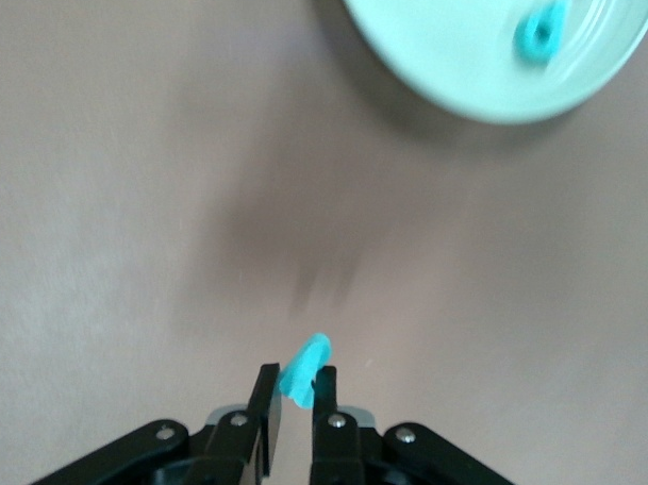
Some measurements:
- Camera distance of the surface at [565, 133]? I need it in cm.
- about 24.6cm
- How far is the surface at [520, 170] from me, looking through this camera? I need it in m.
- about 0.242m
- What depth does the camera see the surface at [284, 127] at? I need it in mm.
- about 205mm
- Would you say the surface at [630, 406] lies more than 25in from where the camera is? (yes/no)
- no
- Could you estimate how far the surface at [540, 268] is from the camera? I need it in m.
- about 0.258m
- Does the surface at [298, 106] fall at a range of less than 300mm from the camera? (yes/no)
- yes
